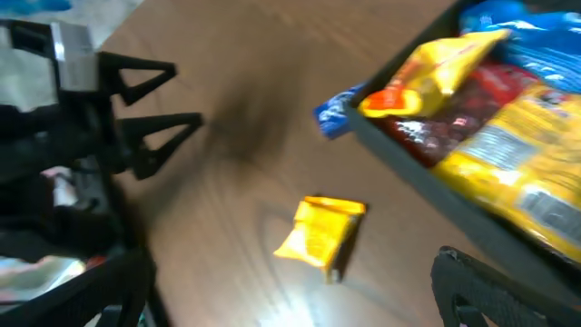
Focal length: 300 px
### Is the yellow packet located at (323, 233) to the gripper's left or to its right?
Should be right.

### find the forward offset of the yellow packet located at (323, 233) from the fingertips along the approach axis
It's 15.0 centimeters.

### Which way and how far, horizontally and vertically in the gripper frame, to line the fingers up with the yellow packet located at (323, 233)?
You'd move 3.2 centimeters right and 10.3 centimeters down.

